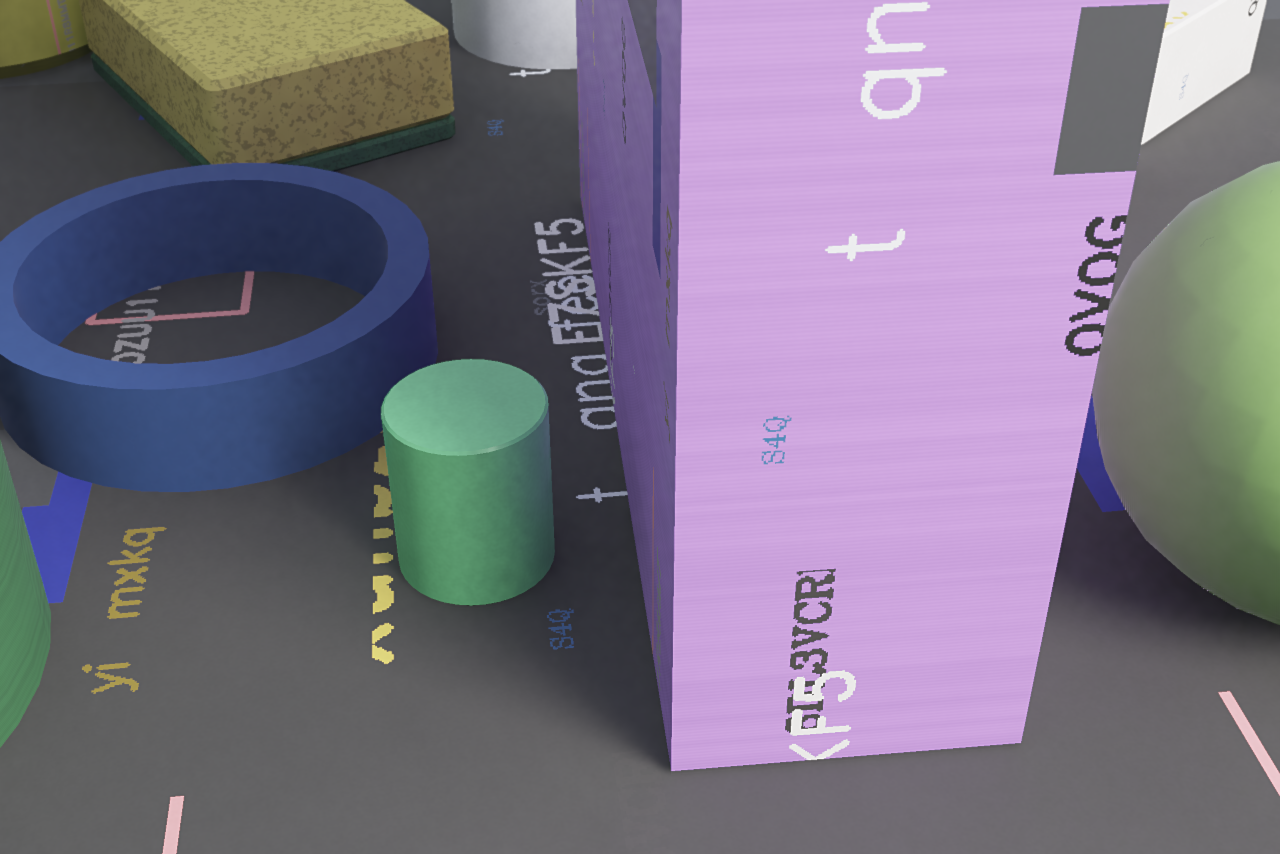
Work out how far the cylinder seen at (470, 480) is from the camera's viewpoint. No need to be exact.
roughly 26 cm

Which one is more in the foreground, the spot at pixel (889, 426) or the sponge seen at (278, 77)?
the spot at pixel (889, 426)

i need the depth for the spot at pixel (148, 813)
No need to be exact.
roughly 24 cm

